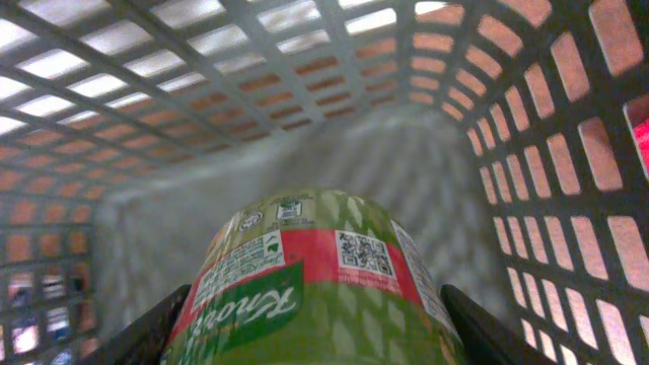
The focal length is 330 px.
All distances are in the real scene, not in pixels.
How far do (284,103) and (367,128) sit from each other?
0.079 meters

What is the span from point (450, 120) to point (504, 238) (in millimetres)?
94

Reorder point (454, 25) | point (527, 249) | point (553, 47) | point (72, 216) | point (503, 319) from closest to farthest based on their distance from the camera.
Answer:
1. point (553, 47)
2. point (454, 25)
3. point (527, 249)
4. point (503, 319)
5. point (72, 216)

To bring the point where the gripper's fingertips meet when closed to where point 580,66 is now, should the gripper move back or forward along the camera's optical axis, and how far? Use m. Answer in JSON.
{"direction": "forward", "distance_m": 0.023}

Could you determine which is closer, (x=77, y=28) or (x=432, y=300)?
(x=432, y=300)

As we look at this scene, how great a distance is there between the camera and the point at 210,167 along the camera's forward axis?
0.303 meters

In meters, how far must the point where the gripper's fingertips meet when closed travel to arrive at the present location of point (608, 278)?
0.119

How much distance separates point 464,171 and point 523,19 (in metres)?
0.133

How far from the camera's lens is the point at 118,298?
0.321 m

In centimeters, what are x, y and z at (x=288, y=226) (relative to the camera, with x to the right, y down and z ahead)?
(-0.8, 1.1, 7.7)

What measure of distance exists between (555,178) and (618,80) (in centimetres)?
5.5

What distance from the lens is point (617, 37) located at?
10.1 centimetres

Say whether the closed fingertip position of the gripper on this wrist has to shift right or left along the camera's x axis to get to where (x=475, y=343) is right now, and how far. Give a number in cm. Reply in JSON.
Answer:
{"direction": "right", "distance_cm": 3.1}

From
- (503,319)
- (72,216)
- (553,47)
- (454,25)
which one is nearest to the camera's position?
(553,47)

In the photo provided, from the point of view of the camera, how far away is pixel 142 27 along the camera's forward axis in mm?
137

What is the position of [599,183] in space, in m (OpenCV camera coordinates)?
(0.104, 0.001, 0.122)

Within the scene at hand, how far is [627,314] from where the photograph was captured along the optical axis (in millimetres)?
124

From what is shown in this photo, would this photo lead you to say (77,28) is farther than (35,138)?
No

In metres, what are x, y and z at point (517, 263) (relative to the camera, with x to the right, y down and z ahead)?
(0.127, 0.053, 0.211)

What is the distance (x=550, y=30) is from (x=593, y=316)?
4.86 inches

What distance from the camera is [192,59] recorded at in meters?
0.164

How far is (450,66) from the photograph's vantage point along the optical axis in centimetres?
19.8

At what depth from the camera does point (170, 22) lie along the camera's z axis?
0.453ft

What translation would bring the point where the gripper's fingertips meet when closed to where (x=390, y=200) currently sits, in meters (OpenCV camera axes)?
(0.057, -0.020, 0.173)

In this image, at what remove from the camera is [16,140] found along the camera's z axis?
0.205 meters

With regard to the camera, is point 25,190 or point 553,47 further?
point 25,190

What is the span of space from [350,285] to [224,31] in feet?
0.446
